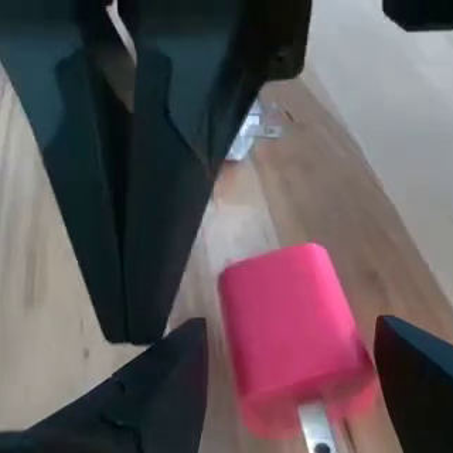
Is the pink plug-shaped block left or right of the gripper, and by how much? Tell me briefly.
Answer: Roughly 0.3 centimetres to the left for the pink plug-shaped block.
What distance separates the pink plug-shaped block from the camera? Tell me briefly.
Answer: 10.6 centimetres.
